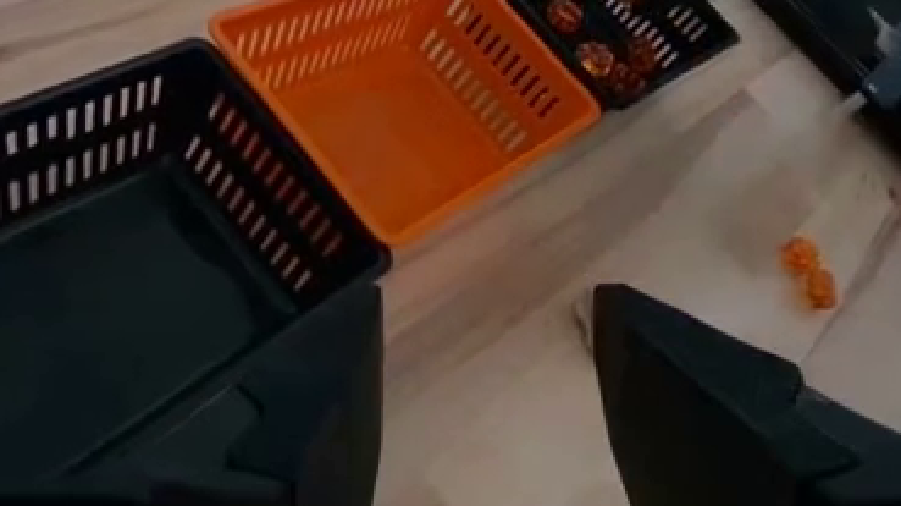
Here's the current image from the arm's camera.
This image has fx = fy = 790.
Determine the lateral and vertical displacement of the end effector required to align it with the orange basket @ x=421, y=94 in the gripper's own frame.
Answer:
It's 0.016 metres to the left and 0.039 metres down in the gripper's frame.
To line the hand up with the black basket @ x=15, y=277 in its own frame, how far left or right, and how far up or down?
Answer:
The in-plane displacement from the gripper axis to the black basket @ x=15, y=277 amounts to 0.153 metres to the left and 0.066 metres down.
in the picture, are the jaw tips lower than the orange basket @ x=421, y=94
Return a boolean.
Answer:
True.
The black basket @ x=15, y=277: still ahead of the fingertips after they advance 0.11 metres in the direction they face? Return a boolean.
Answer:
true
